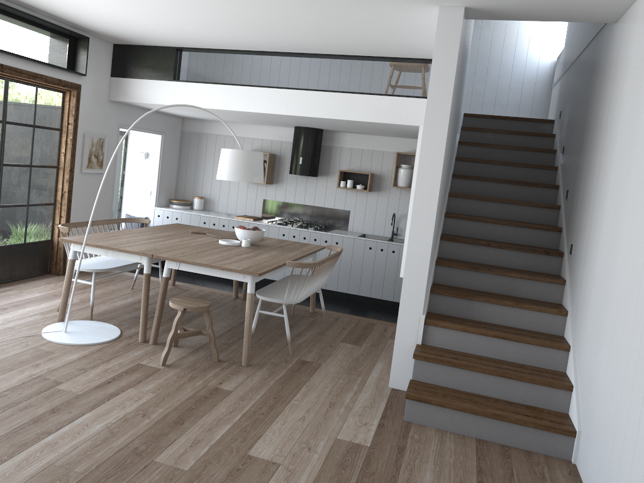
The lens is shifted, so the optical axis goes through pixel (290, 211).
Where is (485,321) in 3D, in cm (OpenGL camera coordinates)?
(151, -84, -428)

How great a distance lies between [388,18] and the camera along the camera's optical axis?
4458mm

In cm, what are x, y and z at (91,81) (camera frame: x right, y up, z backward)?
(-237, 155, -661)

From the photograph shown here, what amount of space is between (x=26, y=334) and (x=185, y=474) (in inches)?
93.0

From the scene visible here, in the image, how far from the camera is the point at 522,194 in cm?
543

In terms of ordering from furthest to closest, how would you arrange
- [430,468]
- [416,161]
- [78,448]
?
1. [416,161]
2. [430,468]
3. [78,448]

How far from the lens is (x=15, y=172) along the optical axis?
5.88 metres

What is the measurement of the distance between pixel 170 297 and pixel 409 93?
3402mm

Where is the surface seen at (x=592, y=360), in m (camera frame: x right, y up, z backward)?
(1.80, -0.88, -3.29)

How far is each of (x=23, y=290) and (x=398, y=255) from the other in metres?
4.44

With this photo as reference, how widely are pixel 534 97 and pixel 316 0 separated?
4217 mm

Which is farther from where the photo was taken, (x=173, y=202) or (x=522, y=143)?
(x=173, y=202)

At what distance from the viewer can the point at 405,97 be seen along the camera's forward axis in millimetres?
5834

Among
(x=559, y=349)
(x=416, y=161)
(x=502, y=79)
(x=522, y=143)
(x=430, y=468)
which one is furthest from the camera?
(x=502, y=79)

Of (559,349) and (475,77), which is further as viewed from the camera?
(475,77)

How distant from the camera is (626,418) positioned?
2.56m

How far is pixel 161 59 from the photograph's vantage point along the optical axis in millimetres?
6703

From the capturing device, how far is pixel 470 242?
4.80 metres

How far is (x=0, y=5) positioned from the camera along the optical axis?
5202 mm

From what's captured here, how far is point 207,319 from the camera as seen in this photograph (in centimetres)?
436

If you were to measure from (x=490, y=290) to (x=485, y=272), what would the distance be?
0.51 ft

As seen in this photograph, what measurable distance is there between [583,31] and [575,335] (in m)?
3.09

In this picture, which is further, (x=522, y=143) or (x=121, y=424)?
(x=522, y=143)
